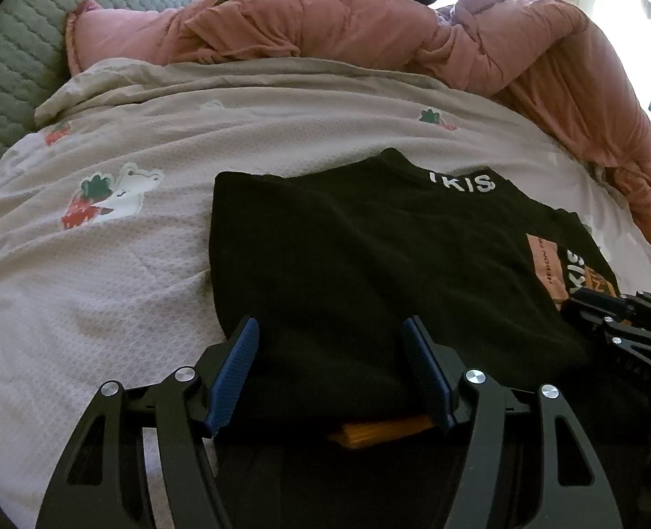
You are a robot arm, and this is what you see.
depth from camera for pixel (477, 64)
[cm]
34.7 cm
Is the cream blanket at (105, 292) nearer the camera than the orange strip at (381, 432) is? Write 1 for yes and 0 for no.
0
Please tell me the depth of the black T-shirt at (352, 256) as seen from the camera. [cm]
14.3 cm
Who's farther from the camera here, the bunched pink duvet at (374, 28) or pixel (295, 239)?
the bunched pink duvet at (374, 28)
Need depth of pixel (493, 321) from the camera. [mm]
121 mm
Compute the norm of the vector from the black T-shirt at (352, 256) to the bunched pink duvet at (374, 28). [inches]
17.1 in
